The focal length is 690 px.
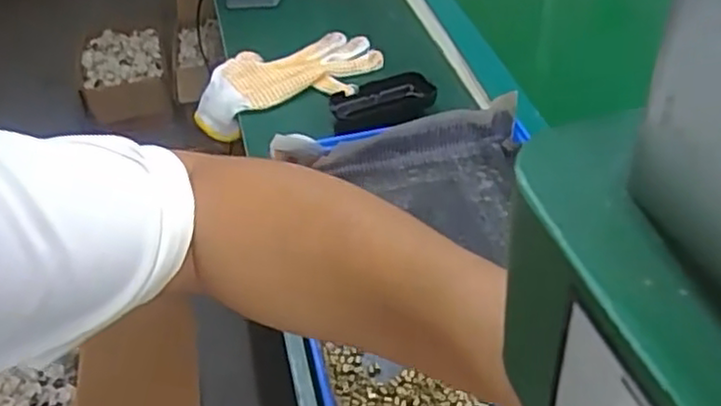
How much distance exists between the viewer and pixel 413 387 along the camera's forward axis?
1.507 feet

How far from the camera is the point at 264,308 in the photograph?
0.34 metres

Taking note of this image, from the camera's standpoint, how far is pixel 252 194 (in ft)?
1.12

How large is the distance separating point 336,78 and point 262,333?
631 mm

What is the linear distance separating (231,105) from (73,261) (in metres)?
0.47

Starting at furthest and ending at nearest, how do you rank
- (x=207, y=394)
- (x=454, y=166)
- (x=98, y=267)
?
(x=207, y=394)
(x=454, y=166)
(x=98, y=267)

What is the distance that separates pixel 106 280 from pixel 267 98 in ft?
1.51

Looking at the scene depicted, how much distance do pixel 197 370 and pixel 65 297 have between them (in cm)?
89.8

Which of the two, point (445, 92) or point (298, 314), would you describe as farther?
point (445, 92)

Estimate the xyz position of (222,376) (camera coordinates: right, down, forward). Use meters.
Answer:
(-0.246, 0.310, 1.228)

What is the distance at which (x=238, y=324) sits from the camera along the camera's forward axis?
1260 mm

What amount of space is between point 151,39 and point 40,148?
183.3 cm

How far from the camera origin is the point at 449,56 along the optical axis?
2.687 ft

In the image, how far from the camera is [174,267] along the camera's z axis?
0.34 m

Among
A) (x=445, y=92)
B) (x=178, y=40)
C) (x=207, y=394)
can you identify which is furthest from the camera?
(x=178, y=40)

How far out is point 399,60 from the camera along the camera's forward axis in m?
0.82

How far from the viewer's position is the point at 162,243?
12.80 inches

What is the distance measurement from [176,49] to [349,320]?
71.47 inches

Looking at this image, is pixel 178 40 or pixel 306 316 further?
pixel 178 40

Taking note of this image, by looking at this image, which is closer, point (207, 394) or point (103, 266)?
point (103, 266)

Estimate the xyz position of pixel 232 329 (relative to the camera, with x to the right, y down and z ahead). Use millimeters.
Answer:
(-233, 230, 1255)

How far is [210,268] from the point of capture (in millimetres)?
357

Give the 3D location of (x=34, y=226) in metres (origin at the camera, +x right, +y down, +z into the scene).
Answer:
(-0.134, 0.010, 0.284)
